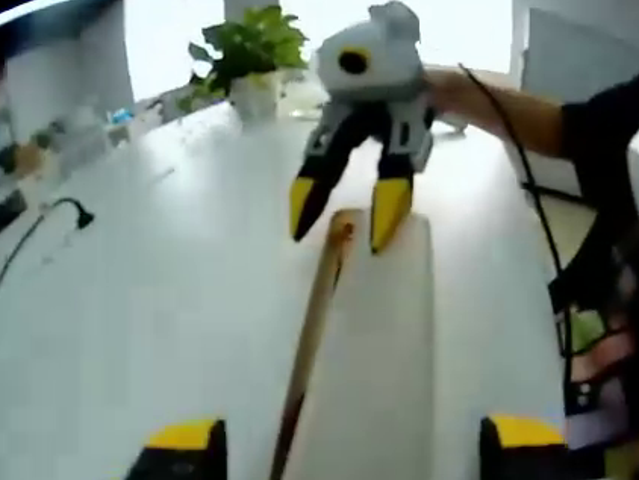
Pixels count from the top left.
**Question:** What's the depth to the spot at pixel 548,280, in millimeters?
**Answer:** 211mm

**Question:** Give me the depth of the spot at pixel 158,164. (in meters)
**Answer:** 0.629m

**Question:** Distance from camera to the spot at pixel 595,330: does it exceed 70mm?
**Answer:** Yes

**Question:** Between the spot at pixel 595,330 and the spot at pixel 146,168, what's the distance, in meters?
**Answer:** 0.780m

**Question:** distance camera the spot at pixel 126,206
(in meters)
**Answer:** 0.447m

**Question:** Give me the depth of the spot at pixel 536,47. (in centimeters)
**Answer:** 134.8cm

